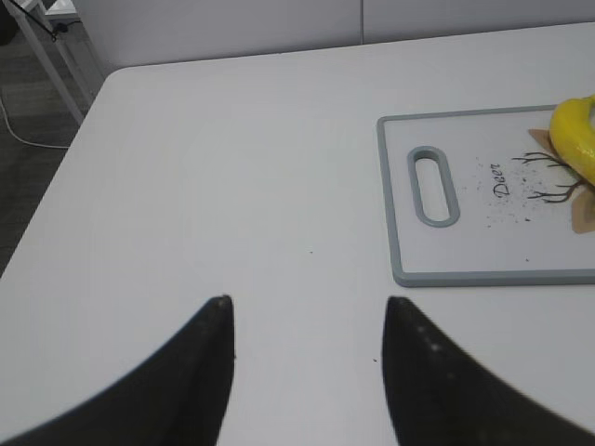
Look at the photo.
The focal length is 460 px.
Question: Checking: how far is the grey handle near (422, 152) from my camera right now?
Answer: 19.4 in.

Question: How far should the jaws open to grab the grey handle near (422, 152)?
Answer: 1.6 in.

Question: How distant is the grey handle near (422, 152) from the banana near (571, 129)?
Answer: 5.4 in.

